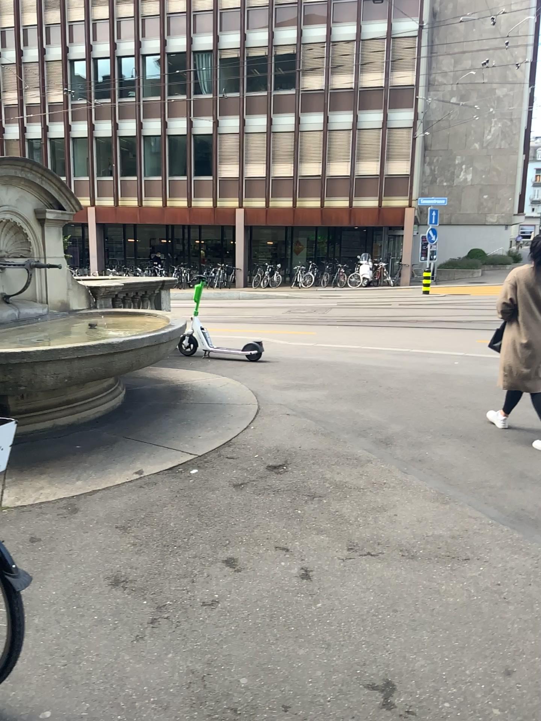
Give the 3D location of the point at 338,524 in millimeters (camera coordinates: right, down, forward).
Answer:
(373, 929, 3244)

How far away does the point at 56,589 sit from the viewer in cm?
262

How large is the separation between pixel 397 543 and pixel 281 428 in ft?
6.50

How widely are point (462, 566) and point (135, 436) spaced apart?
2691 millimetres

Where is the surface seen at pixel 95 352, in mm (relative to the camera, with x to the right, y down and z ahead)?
(-1289, -4, 4441)

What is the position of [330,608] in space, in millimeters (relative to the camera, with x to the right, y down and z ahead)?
(250, 1060, 2477)

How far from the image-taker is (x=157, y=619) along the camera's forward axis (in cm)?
240

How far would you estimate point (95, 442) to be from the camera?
4496 millimetres

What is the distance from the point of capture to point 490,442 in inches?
182

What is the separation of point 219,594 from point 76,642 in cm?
61

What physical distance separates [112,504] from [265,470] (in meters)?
1.04

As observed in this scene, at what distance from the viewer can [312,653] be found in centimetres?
220

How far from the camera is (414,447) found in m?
4.47

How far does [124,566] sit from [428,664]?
1416 millimetres

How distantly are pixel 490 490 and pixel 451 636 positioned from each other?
1.56 metres

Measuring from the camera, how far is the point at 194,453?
428 centimetres

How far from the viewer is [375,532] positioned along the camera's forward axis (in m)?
3.15

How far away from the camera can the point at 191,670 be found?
2105mm
